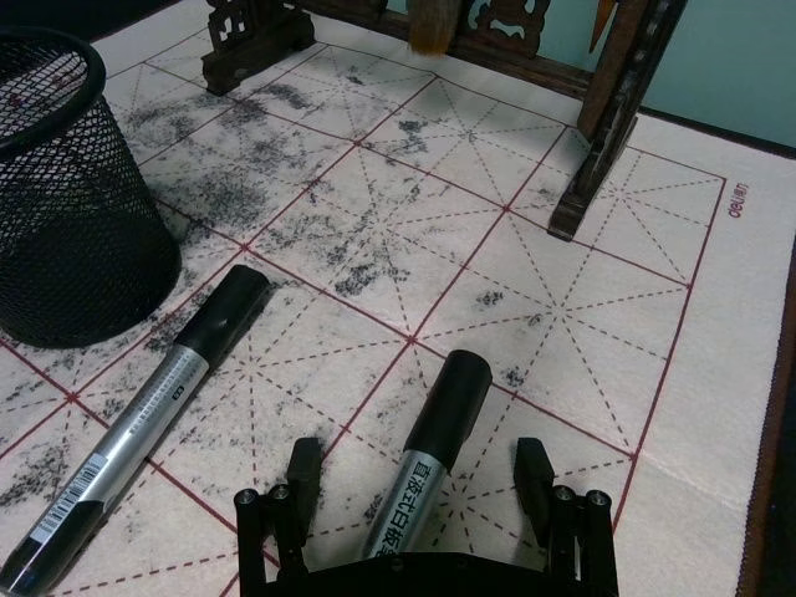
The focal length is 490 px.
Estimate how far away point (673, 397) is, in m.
0.198
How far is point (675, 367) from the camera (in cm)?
20.6
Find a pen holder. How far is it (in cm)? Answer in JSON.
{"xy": [70, 187], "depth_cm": 16.5}
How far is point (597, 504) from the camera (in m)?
0.131
